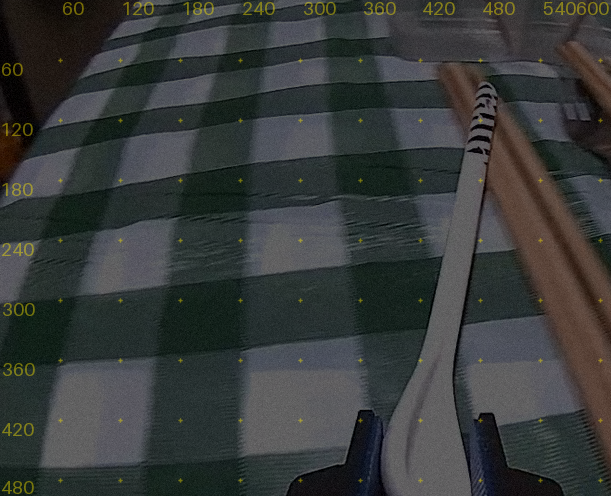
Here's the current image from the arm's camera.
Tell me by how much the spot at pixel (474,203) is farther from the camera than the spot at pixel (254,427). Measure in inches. 1.8
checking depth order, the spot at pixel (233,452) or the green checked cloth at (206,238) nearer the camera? spot at pixel (233,452)
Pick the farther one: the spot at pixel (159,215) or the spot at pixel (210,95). spot at pixel (210,95)
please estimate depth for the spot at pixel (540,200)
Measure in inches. 7.1
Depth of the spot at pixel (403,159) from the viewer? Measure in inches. 8.3
